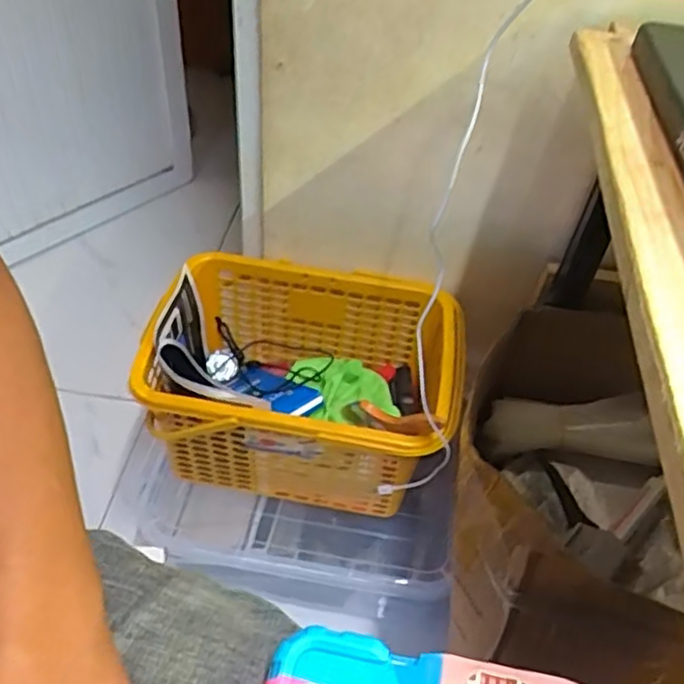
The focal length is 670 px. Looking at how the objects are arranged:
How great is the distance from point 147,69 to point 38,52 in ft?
0.80

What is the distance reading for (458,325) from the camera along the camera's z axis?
82.1 centimetres

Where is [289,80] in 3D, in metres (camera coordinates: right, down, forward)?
(-0.054, -0.273, 0.704)

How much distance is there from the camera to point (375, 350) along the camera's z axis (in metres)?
0.92

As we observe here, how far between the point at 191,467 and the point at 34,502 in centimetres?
55.1

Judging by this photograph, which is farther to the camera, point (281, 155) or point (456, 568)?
point (281, 155)

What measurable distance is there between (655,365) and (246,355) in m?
0.72

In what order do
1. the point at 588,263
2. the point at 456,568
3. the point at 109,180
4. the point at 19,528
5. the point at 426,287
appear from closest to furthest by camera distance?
the point at 19,528 → the point at 456,568 → the point at 588,263 → the point at 426,287 → the point at 109,180

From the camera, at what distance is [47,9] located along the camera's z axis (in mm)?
1095

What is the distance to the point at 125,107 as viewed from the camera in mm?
1316

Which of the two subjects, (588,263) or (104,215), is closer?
(588,263)

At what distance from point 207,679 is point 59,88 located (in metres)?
1.15

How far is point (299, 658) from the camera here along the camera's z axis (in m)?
0.28

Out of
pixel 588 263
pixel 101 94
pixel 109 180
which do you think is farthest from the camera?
pixel 109 180

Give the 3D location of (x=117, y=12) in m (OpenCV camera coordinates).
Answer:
(-0.396, -0.580, 1.185)

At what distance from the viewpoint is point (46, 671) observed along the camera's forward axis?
246 mm

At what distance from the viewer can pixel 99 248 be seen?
147.3 centimetres

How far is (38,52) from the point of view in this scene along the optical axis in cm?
112.2

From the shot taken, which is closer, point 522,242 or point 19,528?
point 19,528

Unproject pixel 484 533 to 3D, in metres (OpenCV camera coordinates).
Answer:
(0.131, 0.176, 0.618)

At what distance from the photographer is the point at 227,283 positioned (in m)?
0.89

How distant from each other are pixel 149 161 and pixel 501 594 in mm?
1226

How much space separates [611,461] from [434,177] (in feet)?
1.21
